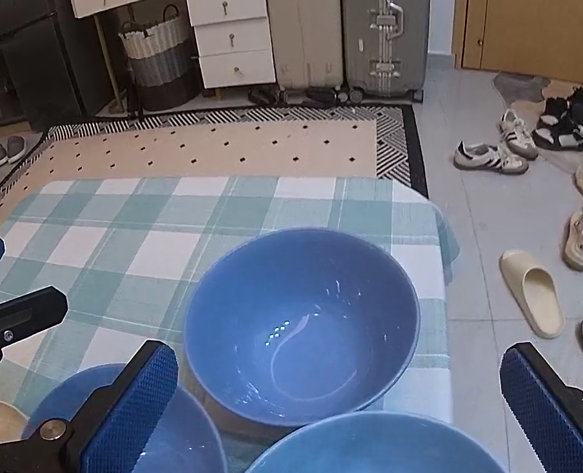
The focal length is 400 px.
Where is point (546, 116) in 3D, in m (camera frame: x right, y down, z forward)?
(1.200, -0.585, 1.544)

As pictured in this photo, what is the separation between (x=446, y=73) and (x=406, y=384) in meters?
2.205

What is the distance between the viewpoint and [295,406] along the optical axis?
1.077ft

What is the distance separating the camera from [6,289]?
0.525 metres

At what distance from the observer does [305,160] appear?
5.112 ft

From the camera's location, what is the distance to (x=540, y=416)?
0.258 feet

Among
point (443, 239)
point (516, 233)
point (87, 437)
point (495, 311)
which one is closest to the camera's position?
point (87, 437)

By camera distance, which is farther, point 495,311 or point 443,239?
point 495,311

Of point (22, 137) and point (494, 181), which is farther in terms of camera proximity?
point (22, 137)

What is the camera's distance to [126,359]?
416mm

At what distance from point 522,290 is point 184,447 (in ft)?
3.202

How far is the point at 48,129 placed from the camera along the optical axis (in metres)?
2.252

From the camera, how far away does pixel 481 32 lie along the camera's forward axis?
6.456ft

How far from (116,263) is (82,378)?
260 mm

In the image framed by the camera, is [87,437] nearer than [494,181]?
Yes

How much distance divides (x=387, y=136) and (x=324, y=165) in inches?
13.18

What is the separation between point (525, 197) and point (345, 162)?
70.1cm

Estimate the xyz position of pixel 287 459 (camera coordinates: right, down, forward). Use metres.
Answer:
(-0.006, 0.146, 0.232)

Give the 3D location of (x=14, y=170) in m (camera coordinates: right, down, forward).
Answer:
(-1.699, -0.393, 1.955)

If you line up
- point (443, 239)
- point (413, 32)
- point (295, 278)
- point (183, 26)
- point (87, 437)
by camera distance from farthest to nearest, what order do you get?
point (183, 26) → point (413, 32) → point (443, 239) → point (295, 278) → point (87, 437)

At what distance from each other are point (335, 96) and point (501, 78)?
1088 millimetres

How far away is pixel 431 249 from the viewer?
18.59 inches

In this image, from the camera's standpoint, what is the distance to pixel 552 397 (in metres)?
0.075
